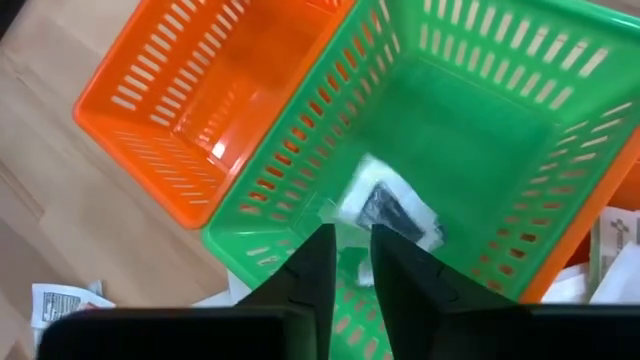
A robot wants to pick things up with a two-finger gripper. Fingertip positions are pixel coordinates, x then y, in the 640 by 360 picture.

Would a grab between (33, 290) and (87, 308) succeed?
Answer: No

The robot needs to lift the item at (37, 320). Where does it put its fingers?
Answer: [[57, 254], [62, 345]]

